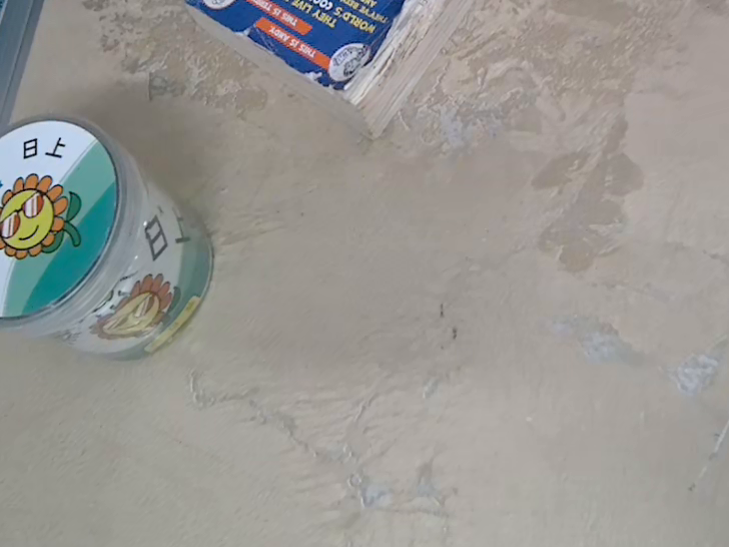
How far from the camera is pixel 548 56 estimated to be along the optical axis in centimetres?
32.7

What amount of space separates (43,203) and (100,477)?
4.99 inches

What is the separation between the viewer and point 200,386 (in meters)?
0.33

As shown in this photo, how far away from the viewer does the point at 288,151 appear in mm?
344

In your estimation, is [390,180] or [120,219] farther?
[390,180]

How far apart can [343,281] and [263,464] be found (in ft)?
0.27

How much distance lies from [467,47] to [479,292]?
120mm

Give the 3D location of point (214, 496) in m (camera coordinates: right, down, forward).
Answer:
(-0.065, 0.087, 0.313)

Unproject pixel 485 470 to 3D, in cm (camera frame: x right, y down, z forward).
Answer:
(4.9, 7.3, 29.2)

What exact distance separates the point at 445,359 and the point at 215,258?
4.79 inches

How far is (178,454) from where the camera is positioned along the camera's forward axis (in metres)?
0.32

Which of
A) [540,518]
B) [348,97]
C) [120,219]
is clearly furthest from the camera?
[348,97]

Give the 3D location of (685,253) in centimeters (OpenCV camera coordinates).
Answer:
(13.9, -1.0, 29.3)

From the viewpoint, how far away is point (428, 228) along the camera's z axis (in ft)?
1.05

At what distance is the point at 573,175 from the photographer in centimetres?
31.1

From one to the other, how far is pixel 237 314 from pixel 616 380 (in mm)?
172

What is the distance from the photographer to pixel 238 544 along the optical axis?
306 millimetres

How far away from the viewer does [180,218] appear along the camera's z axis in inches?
12.22

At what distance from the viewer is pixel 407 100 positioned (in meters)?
0.34

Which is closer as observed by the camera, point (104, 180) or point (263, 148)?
point (104, 180)

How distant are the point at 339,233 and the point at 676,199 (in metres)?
0.15

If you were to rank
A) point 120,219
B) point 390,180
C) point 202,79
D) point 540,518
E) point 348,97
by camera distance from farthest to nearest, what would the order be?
point 202,79 > point 390,180 > point 348,97 > point 540,518 > point 120,219
